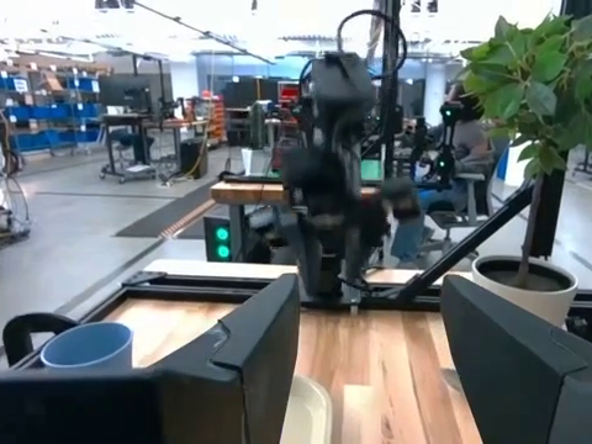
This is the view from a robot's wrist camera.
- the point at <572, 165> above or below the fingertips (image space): Above.
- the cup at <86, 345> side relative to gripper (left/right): Left.
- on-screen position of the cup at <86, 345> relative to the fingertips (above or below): Below.
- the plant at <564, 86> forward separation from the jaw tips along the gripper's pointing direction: 352 mm.
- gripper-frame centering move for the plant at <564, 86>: Right: 223 mm / up: 50 mm.
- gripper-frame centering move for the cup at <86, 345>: Left: 290 mm / down: 214 mm.
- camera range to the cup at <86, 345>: 429 mm.
